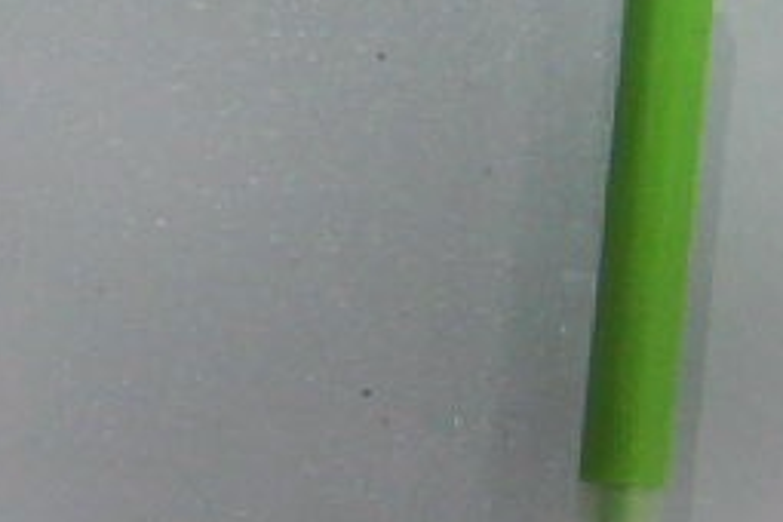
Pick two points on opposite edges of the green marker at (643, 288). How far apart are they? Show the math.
True size ≈ 1.5 cm
Edges: (600, 284), (686, 292)
Size in the image = √((686 - 600)² + (292 - 284)²) = 86 px
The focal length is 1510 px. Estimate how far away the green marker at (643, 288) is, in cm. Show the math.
Depth = focal length · true size / size in the image = 1510 · 1.5 / 86 = 26.3 cm
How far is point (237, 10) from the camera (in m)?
0.281
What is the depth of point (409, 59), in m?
0.278
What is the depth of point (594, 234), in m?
0.273
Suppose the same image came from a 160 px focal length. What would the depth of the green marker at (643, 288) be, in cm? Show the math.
Depth = focal length · true size / size in the image = 160 · 1.5 / 86 = 2.8 cm
